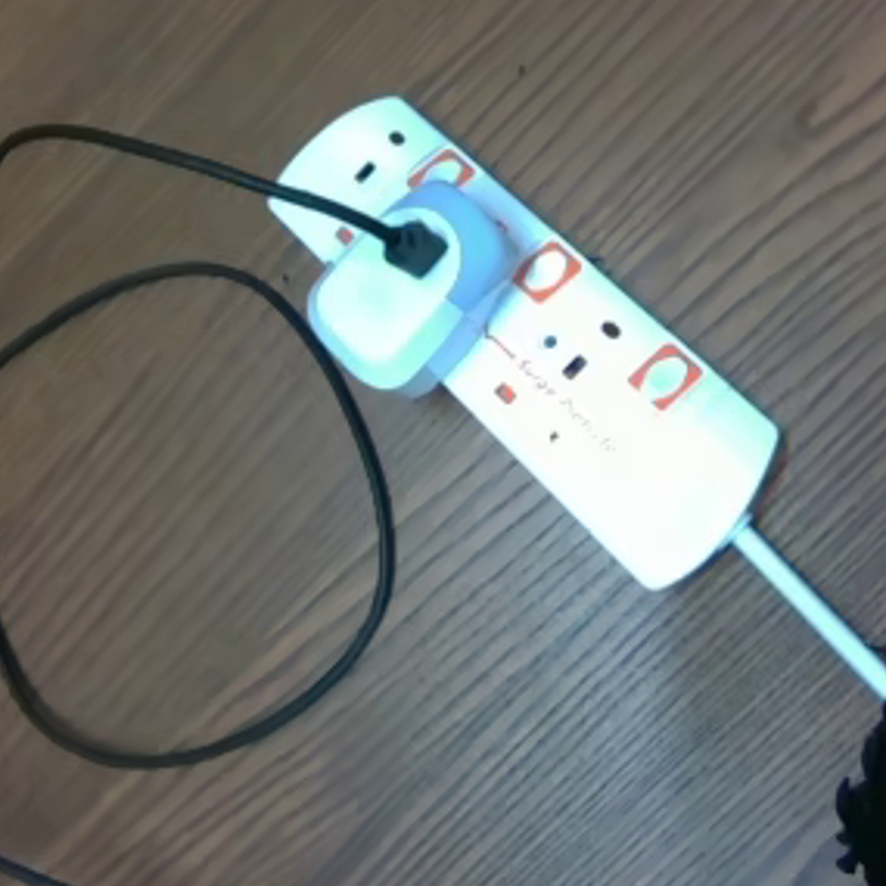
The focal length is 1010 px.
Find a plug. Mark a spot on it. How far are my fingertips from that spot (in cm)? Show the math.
Where the fingertips would meet: pixel (396, 708), depth ≈ 9.5 cm
Plug: pixel (402, 296), depth ≈ 32.7 cm
Forward = object depth - fingertip depth = 32.7 - 9.5 = 23.2 cm
Right of the fingertips ≈ 0.2 cm
Down from the fingertips ≈ -4.8 cm
Distance = √(forward² + right² + down²) = √(23.2² + 0.2² + (-4.8)²) = 23.7 cm
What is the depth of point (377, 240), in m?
0.333
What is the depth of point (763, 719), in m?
0.320
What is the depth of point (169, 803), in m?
0.383
